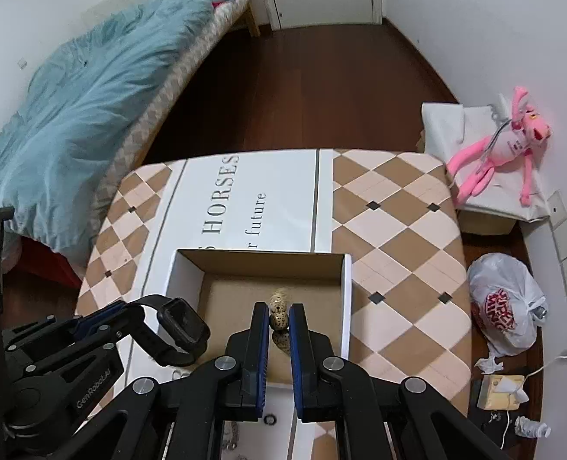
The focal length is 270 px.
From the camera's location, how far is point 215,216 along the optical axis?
0.362m

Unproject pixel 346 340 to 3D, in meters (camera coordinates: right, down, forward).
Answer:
(0.050, 0.086, 0.193)

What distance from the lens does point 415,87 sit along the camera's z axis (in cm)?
112.8

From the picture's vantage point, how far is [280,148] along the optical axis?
103.4cm

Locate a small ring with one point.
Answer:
(268,420)

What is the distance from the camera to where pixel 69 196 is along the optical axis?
36.5cm

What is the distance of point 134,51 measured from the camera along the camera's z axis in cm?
58.1

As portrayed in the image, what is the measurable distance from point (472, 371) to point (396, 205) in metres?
0.595

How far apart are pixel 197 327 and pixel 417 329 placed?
0.221 meters

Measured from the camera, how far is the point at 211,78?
1473mm

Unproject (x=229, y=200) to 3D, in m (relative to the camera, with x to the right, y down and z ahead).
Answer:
(-0.076, -0.042, 0.371)

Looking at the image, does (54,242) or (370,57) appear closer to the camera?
(54,242)

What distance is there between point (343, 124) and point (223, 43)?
1569mm

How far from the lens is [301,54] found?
1447 millimetres

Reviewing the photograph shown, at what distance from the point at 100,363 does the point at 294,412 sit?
0.668 ft

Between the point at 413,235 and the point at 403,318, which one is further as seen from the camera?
the point at 413,235

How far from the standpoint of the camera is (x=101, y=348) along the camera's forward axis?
4.40 inches

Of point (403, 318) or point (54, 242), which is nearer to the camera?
point (403, 318)
